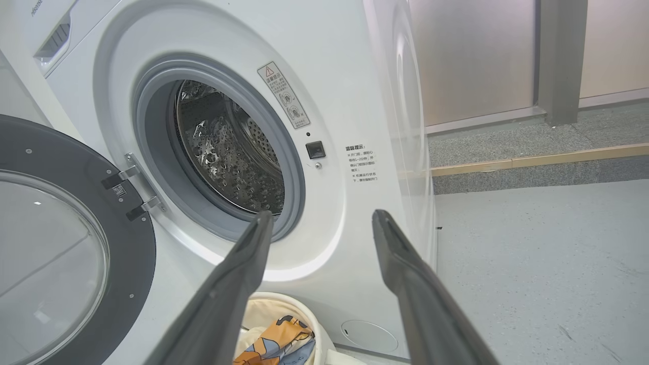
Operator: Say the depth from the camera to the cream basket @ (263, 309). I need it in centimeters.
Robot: 52.6 centimeters.
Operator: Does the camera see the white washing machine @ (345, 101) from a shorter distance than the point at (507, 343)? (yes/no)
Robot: Yes.
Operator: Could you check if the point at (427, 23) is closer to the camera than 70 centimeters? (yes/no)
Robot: No.
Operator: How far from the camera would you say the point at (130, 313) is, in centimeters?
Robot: Its depth is about 47.9 centimeters.
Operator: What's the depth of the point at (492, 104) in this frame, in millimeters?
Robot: 1040 millimeters from the camera.
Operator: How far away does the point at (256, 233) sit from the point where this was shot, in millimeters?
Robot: The depth is 92 millimeters.
